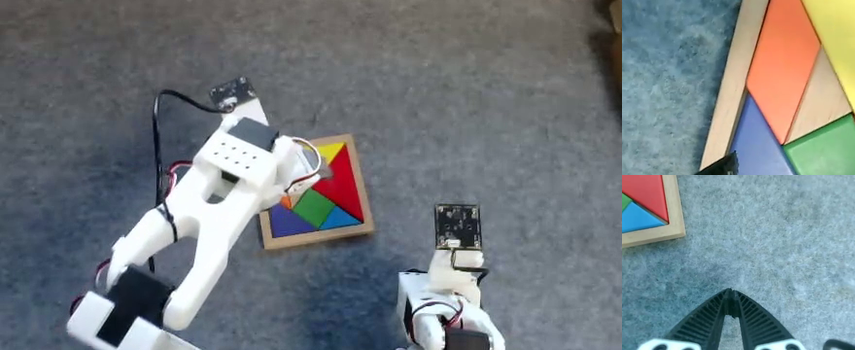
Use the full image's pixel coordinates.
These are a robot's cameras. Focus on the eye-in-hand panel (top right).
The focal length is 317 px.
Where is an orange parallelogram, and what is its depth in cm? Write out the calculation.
Pixel: (784, 66)
Opposite edges: (756, 47), (814, 64)
Size in the image = √((814 - 756)² + (64 - 47)²) = 60 px
Real size ≈ 2.6 cm
Depth = focal length · real size / size in the image = 317 · 2.6 / 60 = 13.7 cm
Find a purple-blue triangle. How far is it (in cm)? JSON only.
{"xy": [762, 162], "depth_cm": 15.5}
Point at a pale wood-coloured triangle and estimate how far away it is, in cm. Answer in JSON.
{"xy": [823, 99], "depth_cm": 14.3}
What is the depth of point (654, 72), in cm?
14.6
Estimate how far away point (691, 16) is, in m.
0.138
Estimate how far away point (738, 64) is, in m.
0.138
